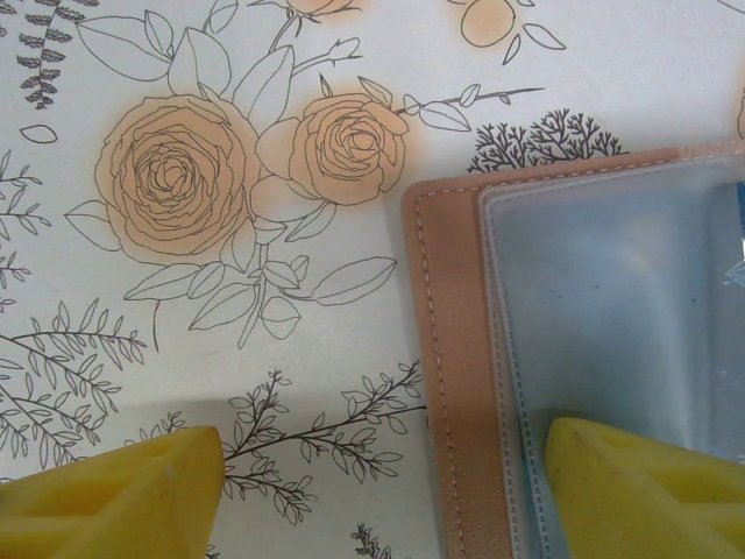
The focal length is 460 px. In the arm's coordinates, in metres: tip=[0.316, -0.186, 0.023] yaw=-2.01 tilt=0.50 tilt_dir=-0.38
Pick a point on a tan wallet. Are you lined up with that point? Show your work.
Tan wallet: at (469, 393)
Where the gripper would land: (386, 433)
Gap right in the image ≈ 0.018 m
Gap up in the image ≈ 0.011 m
Image right, in the arm's axes = (cos(yaw), sin(yaw)) = (cos(-2.01), sin(-2.01)) = (-0.425, -0.905)
Image up, in the arm's axes = (-sin(yaw), cos(yaw)) = (0.905, -0.425)
Move = gap right × image right + gap up × image up = 0.018 × (-0.425, -0.905) + 0.011 × (0.905, -0.425) = (0.002, -0.021) m
Target = tip + move = (0.316, -0.186) + (0.002, -0.021) = (0.318, -0.207) m
Distance to move = √(0.002² + (-0.021)²) = 0.021 m
Lined up (within 0.02 m)? 0.021 ≥ 0.02, so no
